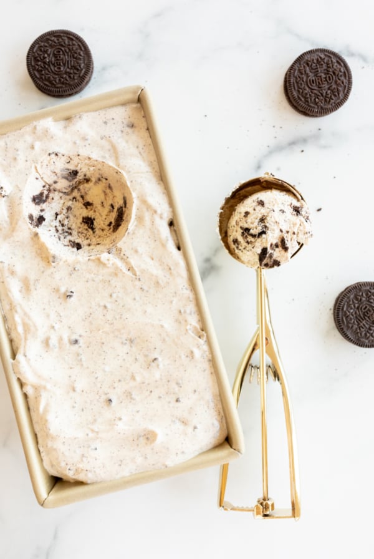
### How much distance lies between the surface at (151, 428) and the cookies and cream ice cream at pixel (268, 228), point to point? A rough figure will do.
14 cm

### Depth estimate for the ice cream scoop at pixel (260, 247), please. A rough figure will do.
53 cm

### Please compute the straight-line distance between the ice cream scoop at pixel (260, 247) and the chocolate sandwich cookie at pixel (318, 82). A rough figure will do.
13 cm

### distance camera the surface at (255, 63)
A rough figure will do.
58 cm

